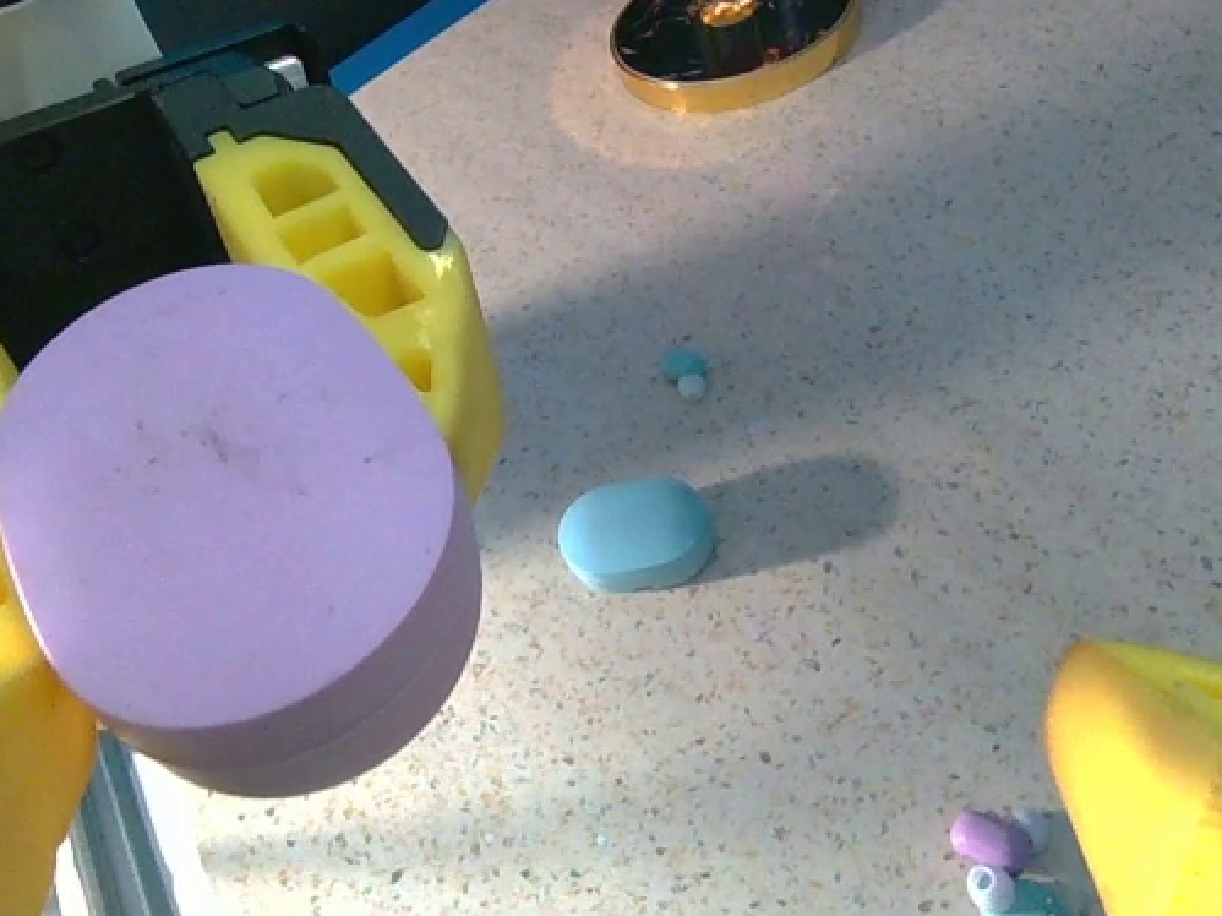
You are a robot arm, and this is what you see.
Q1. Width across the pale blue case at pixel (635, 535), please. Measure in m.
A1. 0.042 metres

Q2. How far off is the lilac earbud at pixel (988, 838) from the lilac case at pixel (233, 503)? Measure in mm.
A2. 276 millimetres

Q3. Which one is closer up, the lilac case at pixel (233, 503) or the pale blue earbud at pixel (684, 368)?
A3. the lilac case

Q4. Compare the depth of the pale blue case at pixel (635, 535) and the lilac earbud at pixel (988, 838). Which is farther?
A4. the pale blue case

